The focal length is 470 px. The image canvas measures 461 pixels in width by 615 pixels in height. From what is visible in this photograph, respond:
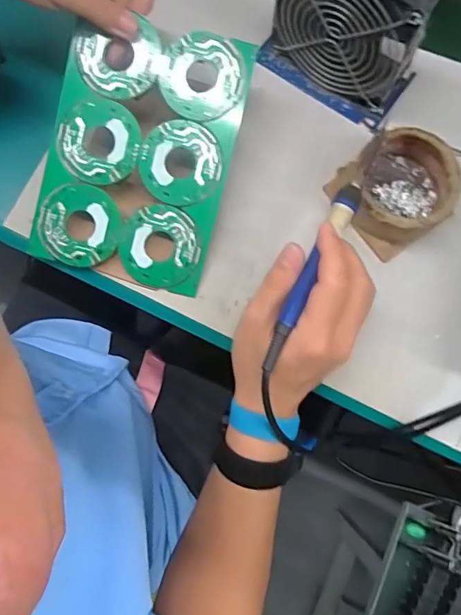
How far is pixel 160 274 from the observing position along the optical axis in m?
0.398

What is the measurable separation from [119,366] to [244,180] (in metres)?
0.250

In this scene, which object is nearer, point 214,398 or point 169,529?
point 169,529

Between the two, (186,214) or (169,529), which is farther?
(169,529)

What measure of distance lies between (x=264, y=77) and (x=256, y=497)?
1.241 feet

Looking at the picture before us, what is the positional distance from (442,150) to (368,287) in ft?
0.459

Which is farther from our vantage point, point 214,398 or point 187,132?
point 214,398

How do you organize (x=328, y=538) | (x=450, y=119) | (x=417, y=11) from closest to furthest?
1. (x=417, y=11)
2. (x=450, y=119)
3. (x=328, y=538)

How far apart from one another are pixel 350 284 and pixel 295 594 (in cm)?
91.1

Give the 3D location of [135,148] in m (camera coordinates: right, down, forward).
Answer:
(-0.079, -0.133, 0.384)

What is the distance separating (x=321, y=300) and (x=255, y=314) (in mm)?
52

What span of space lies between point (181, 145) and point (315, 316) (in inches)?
7.31

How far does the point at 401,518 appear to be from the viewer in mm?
625

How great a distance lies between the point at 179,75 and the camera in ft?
1.226

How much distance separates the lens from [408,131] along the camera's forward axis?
0.380 metres

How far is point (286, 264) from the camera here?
1.072 feet

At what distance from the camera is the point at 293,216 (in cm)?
41.4

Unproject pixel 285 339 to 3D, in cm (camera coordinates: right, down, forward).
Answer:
(3.7, 2.2, 32.2)

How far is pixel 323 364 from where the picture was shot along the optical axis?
326mm

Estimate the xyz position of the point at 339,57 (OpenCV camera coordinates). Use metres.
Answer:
(0.091, -0.208, 0.386)

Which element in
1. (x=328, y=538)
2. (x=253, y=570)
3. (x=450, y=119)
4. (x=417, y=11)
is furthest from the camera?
(x=328, y=538)

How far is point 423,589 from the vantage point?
0.594 metres

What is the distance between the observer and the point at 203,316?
1.318 ft
